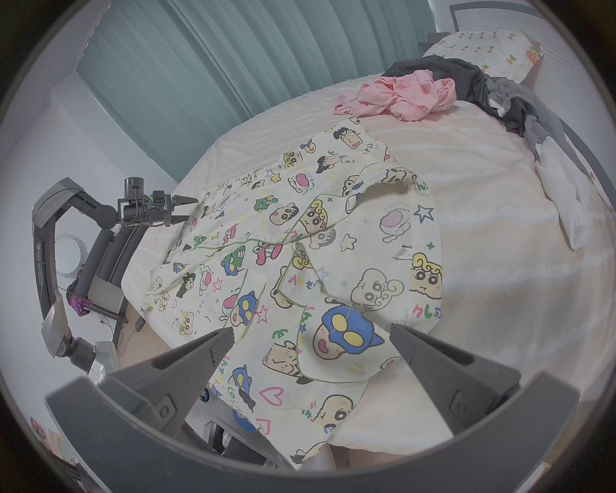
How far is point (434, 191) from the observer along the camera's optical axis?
0.580 feet

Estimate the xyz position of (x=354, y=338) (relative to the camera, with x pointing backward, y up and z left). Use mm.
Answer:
(-106, -65, -33)

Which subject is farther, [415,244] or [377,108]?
[377,108]

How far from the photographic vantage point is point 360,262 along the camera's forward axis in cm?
16.9

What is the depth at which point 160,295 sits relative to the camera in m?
0.31

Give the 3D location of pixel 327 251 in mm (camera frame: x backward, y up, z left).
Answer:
(-200, -7, -24)

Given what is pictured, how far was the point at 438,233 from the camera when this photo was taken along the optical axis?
0.15 meters

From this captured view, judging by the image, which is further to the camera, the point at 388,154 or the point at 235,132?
the point at 235,132

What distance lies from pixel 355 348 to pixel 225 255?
0.787 ft

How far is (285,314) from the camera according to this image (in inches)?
6.65

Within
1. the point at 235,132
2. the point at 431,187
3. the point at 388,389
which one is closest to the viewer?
the point at 388,389

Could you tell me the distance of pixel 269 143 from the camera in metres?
0.51

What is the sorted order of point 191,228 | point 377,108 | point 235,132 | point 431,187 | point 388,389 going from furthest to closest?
1. point 235,132
2. point 191,228
3. point 377,108
4. point 431,187
5. point 388,389

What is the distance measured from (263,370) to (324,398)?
0.219 ft

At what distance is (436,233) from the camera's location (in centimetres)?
15.0

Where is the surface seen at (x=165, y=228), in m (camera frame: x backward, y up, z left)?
(-0.554, 0.073, 0.588)

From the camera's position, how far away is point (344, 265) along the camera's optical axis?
173 mm

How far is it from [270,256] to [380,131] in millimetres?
332

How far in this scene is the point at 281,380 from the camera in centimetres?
12.7

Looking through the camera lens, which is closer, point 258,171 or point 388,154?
point 388,154

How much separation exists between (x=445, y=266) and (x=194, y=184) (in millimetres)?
921

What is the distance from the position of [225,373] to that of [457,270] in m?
0.28

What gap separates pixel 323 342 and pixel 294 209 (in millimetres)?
181
